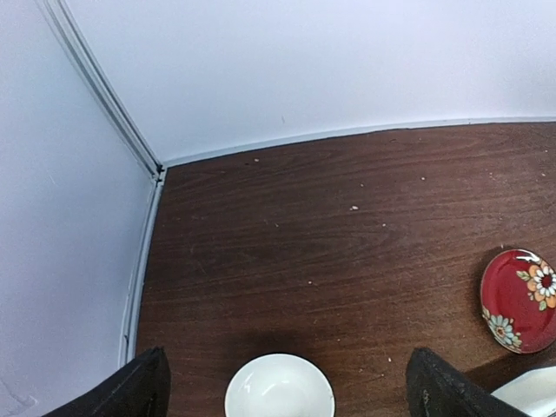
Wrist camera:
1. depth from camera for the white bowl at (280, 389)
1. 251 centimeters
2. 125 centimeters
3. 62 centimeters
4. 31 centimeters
4
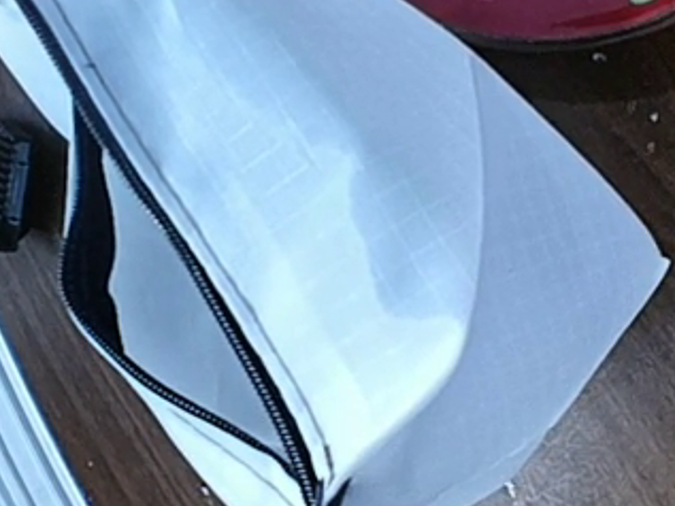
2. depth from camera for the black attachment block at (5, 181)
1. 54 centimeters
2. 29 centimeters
2
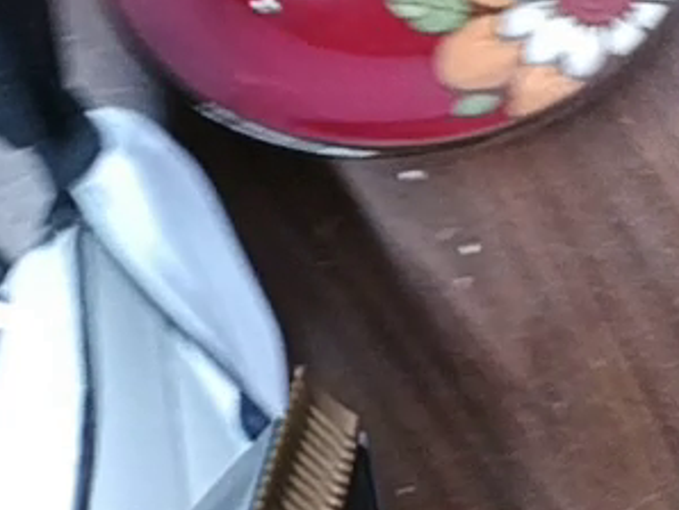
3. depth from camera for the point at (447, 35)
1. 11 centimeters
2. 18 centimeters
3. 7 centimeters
2
